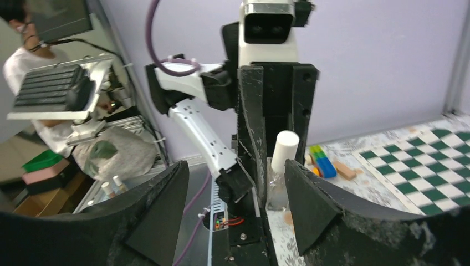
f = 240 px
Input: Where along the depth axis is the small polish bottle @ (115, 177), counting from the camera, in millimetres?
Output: around 752mm
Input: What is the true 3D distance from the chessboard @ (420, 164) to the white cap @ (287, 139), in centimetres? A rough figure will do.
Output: around 64cm
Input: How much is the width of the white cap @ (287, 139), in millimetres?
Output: around 15mm
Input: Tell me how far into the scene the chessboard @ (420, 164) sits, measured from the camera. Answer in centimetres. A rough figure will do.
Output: around 62cm
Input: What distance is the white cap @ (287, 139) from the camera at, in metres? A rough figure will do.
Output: around 0.17m
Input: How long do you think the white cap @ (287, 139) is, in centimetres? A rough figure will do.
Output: around 3cm
